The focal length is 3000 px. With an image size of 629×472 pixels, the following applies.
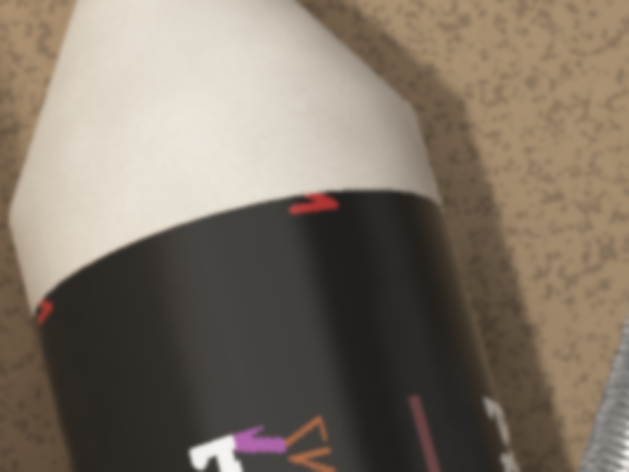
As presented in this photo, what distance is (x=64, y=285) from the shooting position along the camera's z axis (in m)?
0.422

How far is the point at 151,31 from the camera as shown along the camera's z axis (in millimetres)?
430

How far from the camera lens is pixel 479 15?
1.591ft

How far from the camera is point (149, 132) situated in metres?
0.417

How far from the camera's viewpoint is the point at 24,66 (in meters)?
0.486

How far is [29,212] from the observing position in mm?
430
